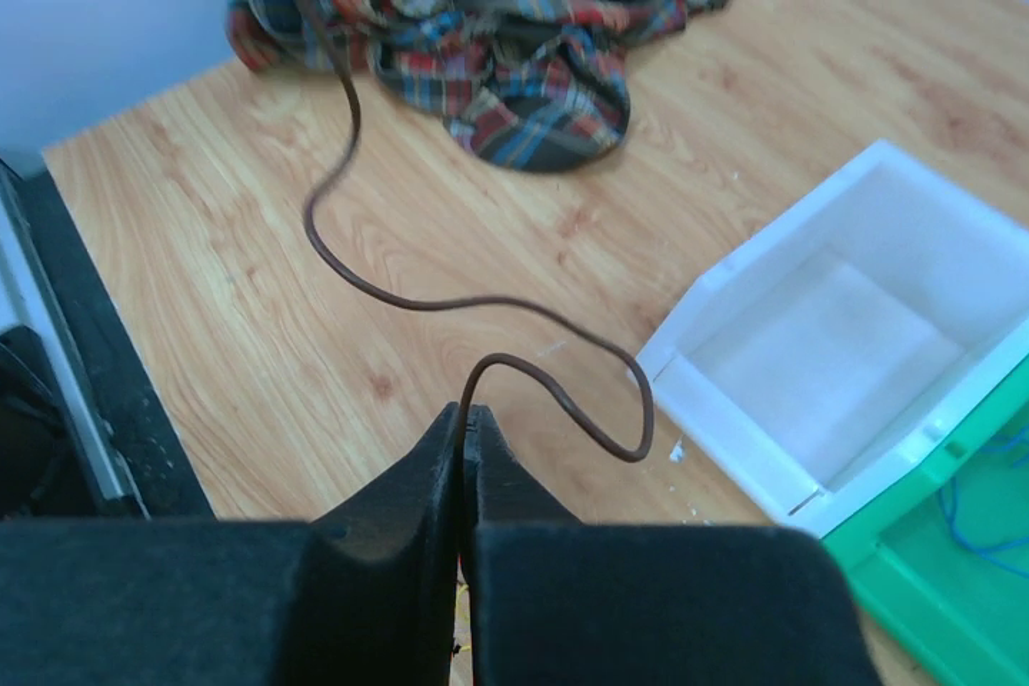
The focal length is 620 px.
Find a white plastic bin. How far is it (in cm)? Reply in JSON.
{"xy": [845, 335], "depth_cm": 36.1}
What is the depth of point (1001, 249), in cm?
30.2
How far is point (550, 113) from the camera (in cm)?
43.1
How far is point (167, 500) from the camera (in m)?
0.362
